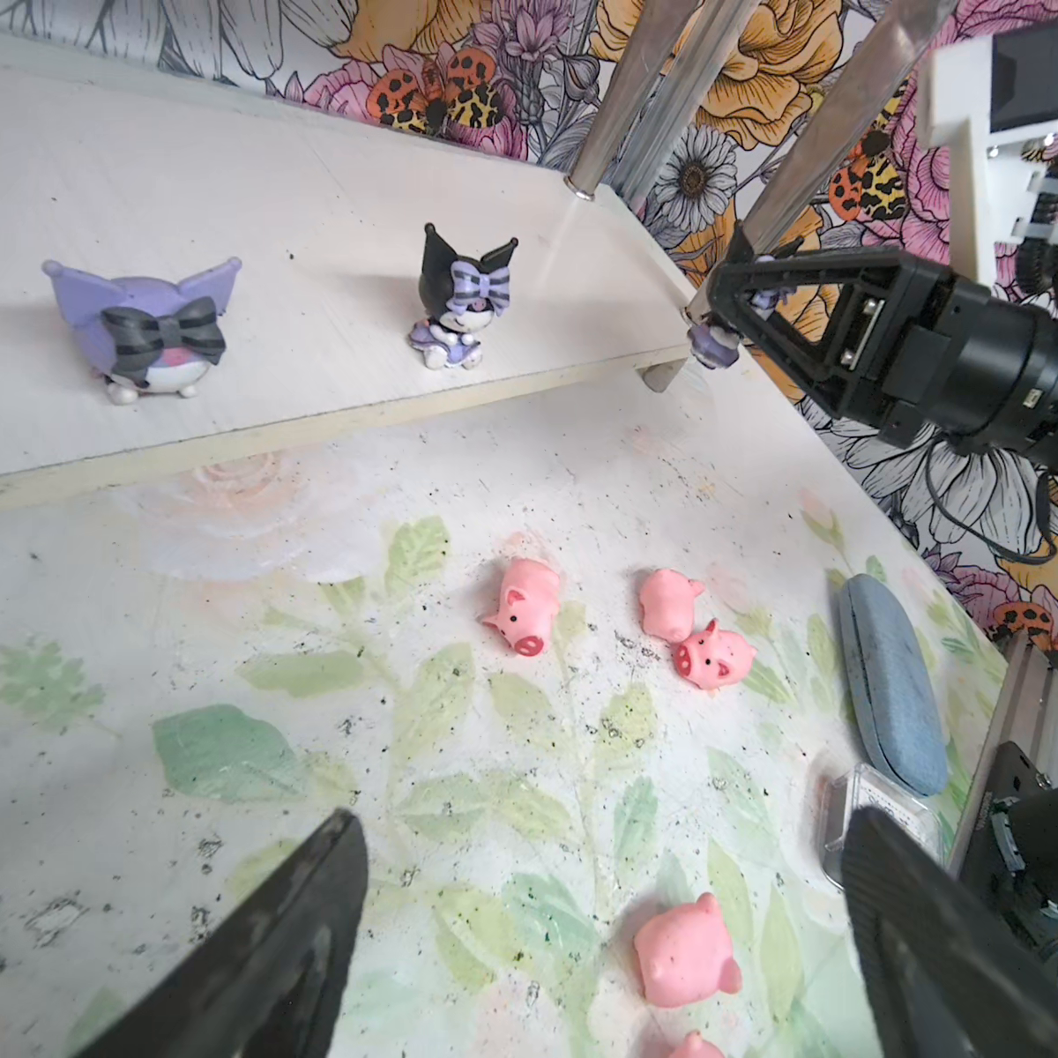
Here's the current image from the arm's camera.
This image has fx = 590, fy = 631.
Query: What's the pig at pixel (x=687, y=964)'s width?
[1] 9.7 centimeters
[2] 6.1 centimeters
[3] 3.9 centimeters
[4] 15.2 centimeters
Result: [3]
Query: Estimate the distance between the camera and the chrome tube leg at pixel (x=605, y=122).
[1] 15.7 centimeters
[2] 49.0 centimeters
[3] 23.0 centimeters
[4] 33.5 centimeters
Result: [2]
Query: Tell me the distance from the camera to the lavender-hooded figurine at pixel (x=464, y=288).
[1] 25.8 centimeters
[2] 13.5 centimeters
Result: [1]
